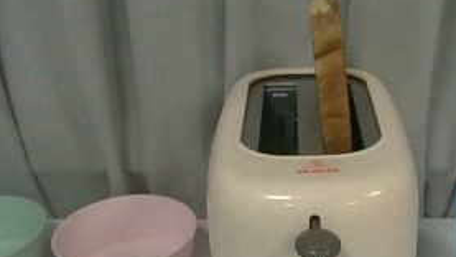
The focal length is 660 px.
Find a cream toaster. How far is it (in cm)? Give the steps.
Pixel: (311, 228)
Edges: (209, 232), (417, 232)
Size in pixels = 417 - 209 = 208 px
Real size ≈ 12.1 cm
Depth = focal length × real size / size in pixels = 660 × 12.1 / 208 = 38.4 cm
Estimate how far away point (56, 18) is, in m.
0.521
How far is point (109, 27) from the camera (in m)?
0.525
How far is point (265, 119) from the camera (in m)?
0.462
